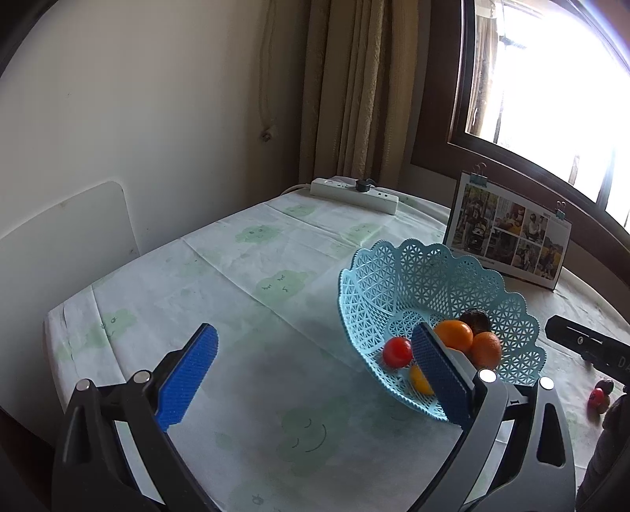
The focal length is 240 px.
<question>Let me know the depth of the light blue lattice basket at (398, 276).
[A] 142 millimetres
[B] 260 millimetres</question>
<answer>B</answer>
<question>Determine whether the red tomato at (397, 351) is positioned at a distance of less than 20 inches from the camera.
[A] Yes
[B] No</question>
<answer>A</answer>
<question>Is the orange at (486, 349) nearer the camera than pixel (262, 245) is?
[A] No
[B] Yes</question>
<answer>B</answer>
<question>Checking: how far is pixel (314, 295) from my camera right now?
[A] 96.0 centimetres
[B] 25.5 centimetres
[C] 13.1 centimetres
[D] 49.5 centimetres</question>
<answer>B</answer>
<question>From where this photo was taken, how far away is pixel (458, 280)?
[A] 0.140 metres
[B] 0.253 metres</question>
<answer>B</answer>
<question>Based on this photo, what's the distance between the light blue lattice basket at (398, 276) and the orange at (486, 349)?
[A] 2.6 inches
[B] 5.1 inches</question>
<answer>B</answer>
